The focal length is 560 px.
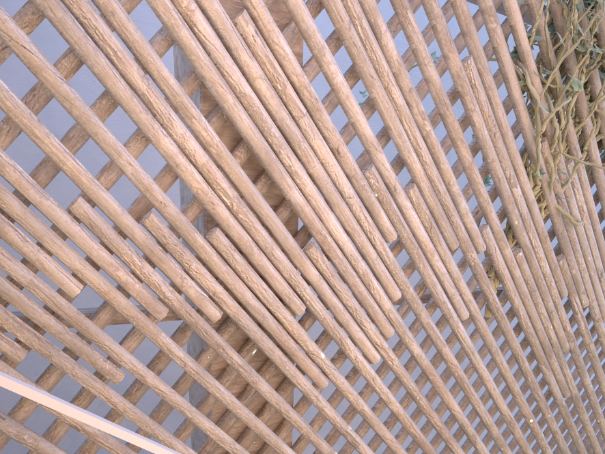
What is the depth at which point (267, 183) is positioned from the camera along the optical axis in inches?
54.2

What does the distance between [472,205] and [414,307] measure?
7.15ft

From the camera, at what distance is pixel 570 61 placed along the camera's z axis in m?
1.87

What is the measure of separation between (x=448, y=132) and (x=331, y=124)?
0.39 meters

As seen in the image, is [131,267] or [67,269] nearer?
[131,267]

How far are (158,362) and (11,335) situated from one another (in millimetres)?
1532

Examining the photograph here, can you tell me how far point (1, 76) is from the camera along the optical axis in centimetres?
248

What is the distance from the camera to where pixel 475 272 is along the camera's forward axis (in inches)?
68.1

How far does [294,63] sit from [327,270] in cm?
42

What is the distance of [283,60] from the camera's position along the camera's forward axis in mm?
1332

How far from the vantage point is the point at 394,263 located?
1527 millimetres

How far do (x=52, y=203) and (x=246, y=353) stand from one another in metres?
0.52

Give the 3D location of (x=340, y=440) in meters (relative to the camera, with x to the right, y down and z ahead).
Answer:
(0.23, 1.24, 3.25)

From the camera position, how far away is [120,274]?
113 centimetres

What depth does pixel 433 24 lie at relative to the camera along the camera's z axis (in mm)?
1571

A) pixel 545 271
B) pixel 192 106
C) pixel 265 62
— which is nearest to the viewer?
pixel 192 106

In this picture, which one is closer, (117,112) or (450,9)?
(450,9)

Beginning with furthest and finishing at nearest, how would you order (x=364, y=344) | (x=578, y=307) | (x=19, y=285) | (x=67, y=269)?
(x=67, y=269) → (x=578, y=307) → (x=364, y=344) → (x=19, y=285)

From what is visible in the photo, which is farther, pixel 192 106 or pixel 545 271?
pixel 545 271

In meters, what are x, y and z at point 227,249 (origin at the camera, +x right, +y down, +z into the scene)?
(-0.16, 0.05, 1.26)

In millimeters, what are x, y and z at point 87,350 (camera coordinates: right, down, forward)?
(-417, 226, 1087)

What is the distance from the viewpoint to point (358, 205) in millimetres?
1450

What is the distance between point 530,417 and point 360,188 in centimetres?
114
